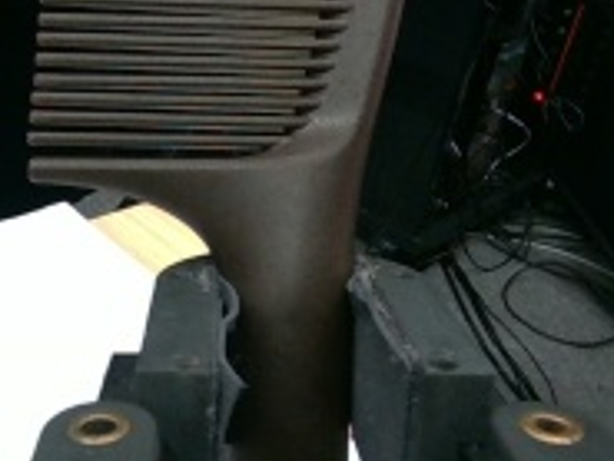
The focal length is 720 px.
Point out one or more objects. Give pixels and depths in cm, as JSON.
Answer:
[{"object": "dark brown comb", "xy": [253, 77], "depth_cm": 9.3}]

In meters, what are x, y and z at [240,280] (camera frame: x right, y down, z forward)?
(-0.009, 0.007, 0.095)

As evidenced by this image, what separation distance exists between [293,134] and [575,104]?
6.050ft

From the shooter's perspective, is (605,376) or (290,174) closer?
(290,174)

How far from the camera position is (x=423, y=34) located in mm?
1498

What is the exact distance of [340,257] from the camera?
0.10 metres

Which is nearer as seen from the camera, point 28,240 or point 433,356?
point 433,356

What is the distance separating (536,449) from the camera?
0.07 meters

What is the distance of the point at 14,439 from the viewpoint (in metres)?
0.30

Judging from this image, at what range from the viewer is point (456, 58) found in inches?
58.48

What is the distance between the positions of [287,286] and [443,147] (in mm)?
1550

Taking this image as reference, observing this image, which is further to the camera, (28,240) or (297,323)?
(28,240)

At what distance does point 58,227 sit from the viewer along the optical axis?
453 millimetres

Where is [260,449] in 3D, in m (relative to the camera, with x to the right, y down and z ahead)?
(-0.006, 0.029, 0.094)

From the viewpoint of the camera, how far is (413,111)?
1.56 m

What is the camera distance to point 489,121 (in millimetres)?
1764

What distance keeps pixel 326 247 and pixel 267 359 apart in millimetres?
17

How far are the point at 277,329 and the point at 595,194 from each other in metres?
1.78
